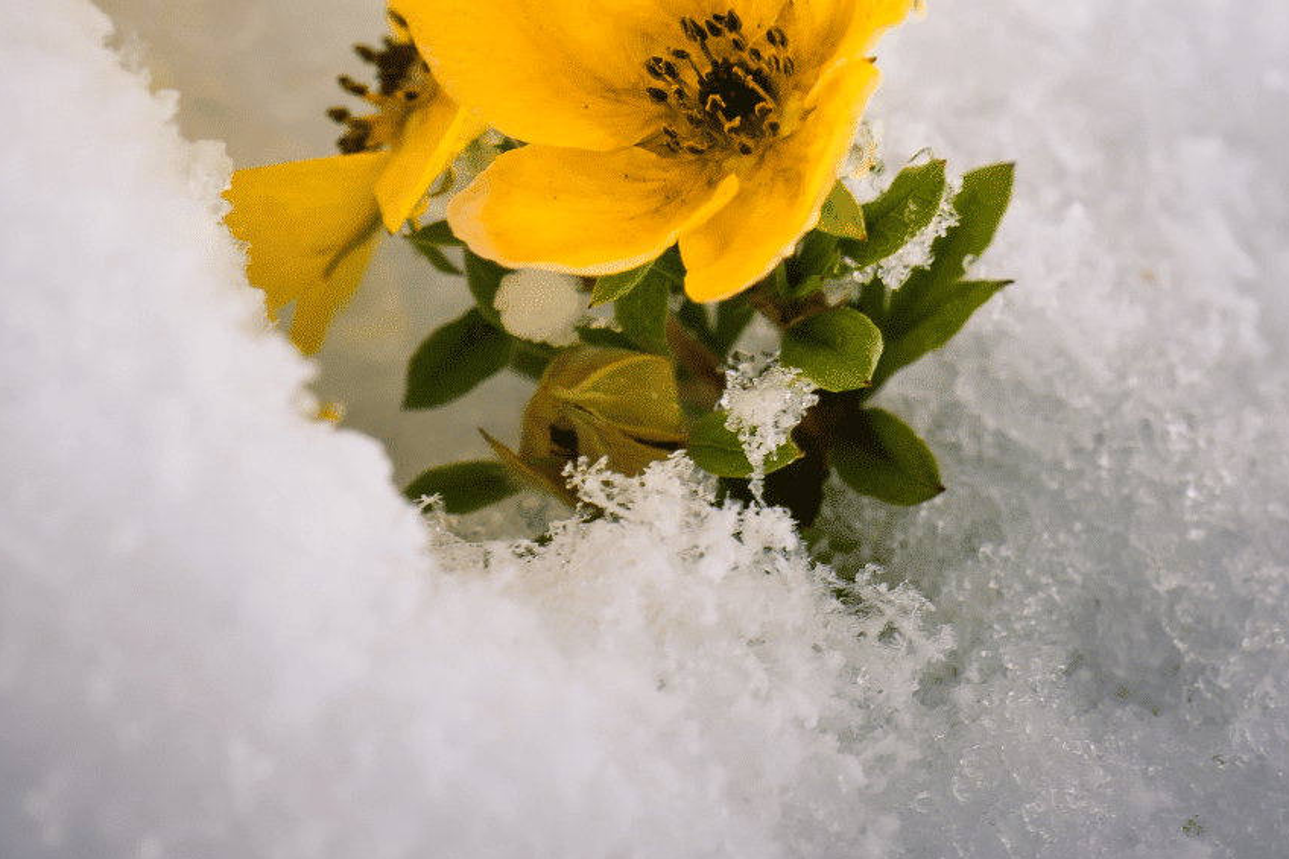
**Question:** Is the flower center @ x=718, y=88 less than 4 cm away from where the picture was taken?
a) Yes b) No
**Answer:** b) No

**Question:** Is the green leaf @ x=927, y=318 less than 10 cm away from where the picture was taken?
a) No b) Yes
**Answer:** b) Yes

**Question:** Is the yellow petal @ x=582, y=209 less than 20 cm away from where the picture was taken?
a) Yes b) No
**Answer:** a) Yes

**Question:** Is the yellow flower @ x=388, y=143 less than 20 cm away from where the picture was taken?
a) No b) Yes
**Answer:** b) Yes

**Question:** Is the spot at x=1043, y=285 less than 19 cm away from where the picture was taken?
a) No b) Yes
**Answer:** b) Yes

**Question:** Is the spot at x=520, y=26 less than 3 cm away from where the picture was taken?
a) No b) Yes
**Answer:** a) No

